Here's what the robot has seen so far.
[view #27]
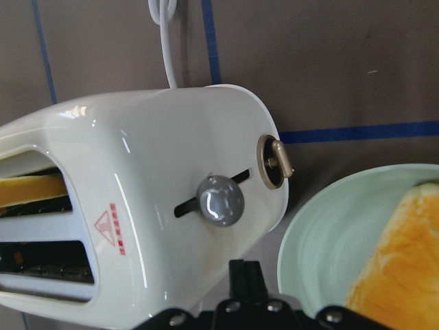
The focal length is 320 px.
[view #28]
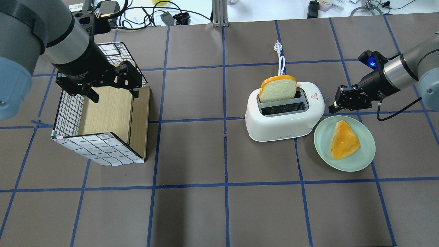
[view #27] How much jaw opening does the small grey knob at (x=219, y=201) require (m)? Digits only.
0.02

